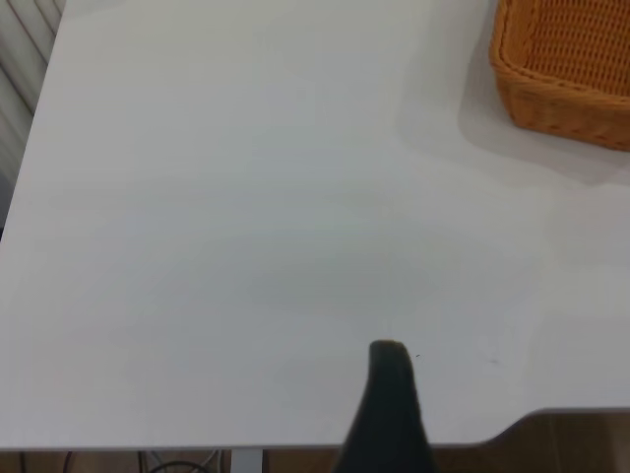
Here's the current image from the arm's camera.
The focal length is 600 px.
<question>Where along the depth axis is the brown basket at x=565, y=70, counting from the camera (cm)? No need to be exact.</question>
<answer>60cm from the camera.</answer>
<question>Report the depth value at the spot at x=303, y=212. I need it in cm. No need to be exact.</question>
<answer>Looks like 54cm.</answer>
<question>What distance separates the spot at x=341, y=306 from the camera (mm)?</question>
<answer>It's roughly 504mm from the lens.</answer>
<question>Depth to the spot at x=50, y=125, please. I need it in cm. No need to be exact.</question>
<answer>Roughly 60cm from the viewpoint.</answer>
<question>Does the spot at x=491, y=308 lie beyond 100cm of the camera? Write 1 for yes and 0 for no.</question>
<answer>0</answer>
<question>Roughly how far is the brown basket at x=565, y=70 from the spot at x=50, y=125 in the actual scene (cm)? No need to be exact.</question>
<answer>I'd say 51cm.</answer>
